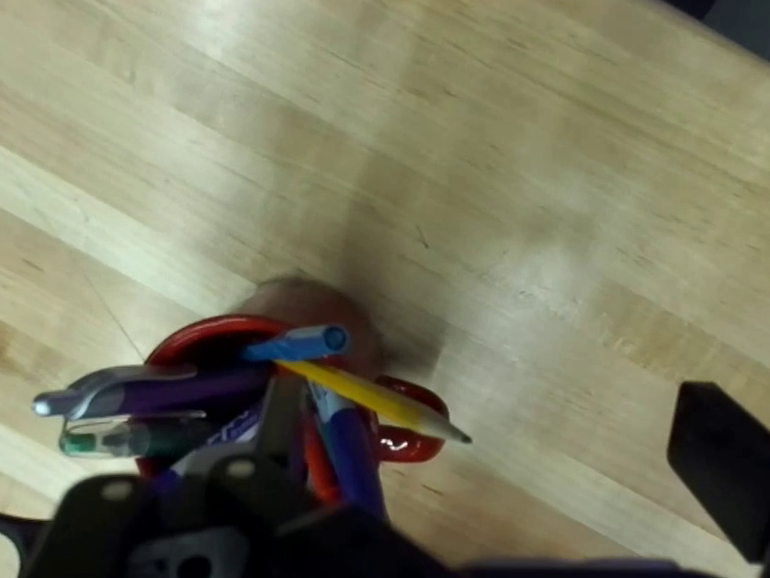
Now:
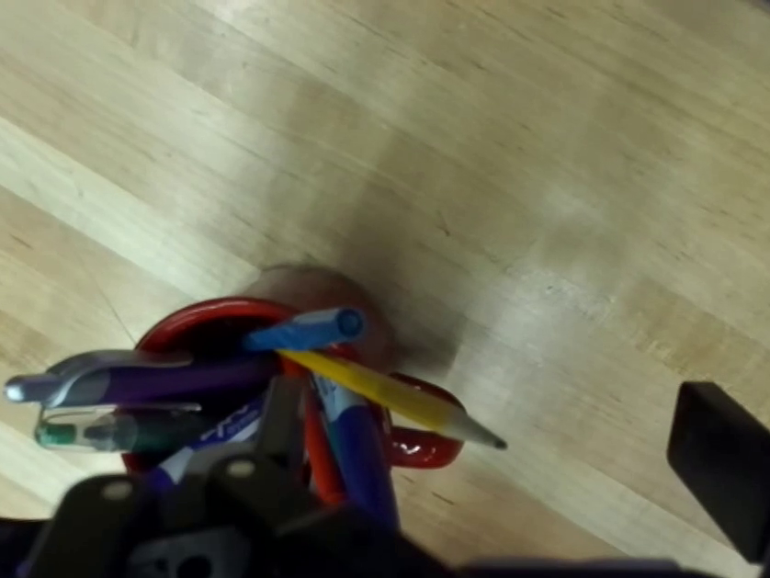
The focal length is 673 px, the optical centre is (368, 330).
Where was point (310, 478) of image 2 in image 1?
[307, 475]
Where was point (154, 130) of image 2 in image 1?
[153, 160]
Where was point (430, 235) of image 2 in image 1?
[410, 248]
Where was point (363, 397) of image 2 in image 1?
[351, 401]
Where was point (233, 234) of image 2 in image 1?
[229, 252]
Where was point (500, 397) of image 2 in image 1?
[481, 394]
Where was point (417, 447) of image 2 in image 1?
[404, 443]
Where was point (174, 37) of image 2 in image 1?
[168, 74]
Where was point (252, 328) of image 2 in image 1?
[250, 341]
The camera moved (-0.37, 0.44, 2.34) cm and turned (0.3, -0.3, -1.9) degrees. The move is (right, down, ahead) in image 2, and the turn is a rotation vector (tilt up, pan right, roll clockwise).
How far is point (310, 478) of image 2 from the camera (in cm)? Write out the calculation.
In image 1: (307, 475)
Lens distortion: small
Corrected for the turn = (307, 475) rotated by (-0.3, 0.3, 1.9) degrees = (306, 477)
Parallax in x = 306 - 310 = -4 px, too small to triangulate
Depth by eye ~ 20.0 cm
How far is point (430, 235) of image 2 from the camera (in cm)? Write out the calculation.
In image 1: (410, 248)
Lens distortion: small
Corrected for the turn = (410, 248) rotated by (-0.3, 0.3, 1.9) degrees = (416, 253)
Parallax in y = 253 - 235 = 18 px
Pixels from centre = 253 - 330 = -77 px
Depth = (focal length * move down - pixels from centre * move ahead) / parallax = (673 * 0.44 - (-77) * 2.34) / 18 = (296.12 - (-180.18)) / 18 = 476.3 / 18 = 26.5 cm
